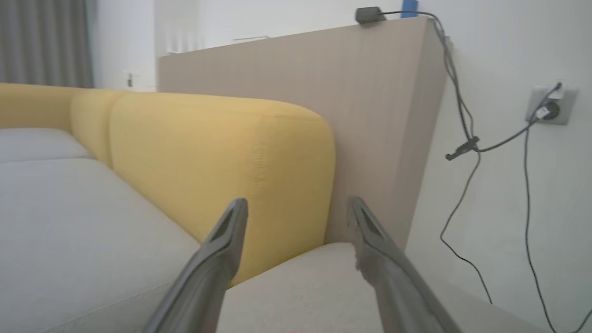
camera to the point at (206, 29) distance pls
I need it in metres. 1.64
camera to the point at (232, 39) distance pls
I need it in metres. 1.46
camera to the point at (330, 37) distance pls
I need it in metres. 0.73
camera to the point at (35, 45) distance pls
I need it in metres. 2.40
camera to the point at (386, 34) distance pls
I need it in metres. 0.62
